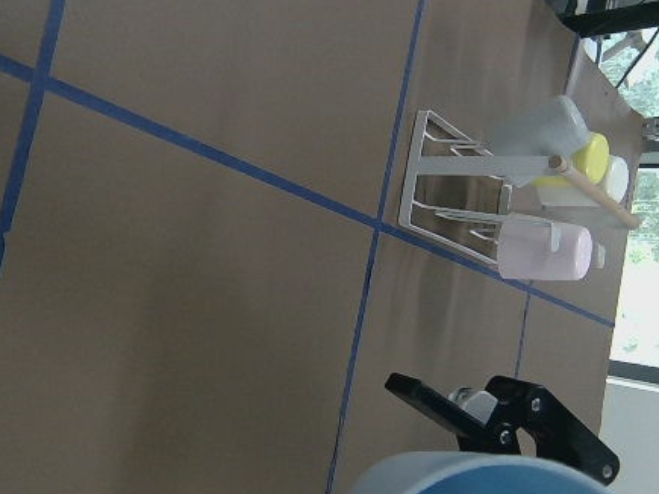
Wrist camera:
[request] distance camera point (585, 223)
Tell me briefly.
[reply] About 88.0 cm.
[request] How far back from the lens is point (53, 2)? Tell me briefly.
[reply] Close to 45.0 cm.
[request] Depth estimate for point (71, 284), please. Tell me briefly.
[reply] Its depth is about 47.3 cm.
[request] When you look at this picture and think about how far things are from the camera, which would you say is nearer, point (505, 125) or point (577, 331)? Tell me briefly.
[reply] Point (505, 125) is closer.
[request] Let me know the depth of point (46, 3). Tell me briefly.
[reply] Somewhere near 44.6 cm.
